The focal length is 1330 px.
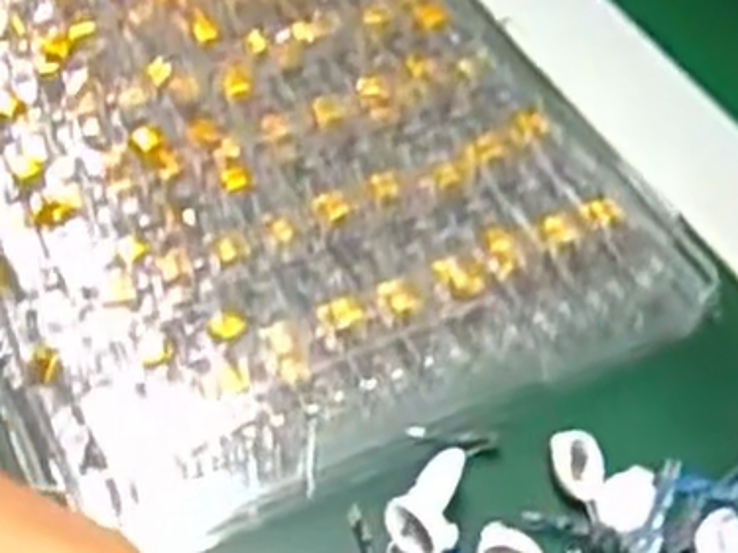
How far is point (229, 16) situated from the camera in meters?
0.465

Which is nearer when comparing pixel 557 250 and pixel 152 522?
pixel 152 522

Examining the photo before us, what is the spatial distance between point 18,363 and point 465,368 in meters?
0.125

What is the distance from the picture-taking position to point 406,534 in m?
0.350

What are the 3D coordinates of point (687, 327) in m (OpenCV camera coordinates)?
(0.094, 0.015, 0.400)

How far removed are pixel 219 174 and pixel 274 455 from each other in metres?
0.097

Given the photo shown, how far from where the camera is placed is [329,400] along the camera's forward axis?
364mm

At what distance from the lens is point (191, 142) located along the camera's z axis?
1.403 ft

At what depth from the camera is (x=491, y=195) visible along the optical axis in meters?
0.407

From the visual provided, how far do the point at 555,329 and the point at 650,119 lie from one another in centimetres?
12.6

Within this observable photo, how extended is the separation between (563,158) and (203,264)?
117 mm

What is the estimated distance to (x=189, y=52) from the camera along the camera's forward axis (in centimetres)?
44.9

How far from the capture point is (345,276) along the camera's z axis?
39.2 centimetres

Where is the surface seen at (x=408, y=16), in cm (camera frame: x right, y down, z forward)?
(1.3, -8.9, 45.8)

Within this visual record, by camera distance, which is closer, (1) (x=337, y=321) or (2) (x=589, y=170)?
(1) (x=337, y=321)

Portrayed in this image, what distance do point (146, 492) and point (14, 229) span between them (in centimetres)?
9.8

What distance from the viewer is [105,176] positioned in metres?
0.411

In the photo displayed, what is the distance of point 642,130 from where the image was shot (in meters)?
0.479

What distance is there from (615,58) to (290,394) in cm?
21.3

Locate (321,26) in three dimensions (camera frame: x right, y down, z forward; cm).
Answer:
(-1.6, -8.6, 45.7)

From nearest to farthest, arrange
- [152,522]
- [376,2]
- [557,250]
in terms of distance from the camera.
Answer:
[152,522] < [557,250] < [376,2]

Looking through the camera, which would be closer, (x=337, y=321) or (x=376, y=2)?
(x=337, y=321)

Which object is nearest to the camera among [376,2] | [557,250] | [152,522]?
[152,522]
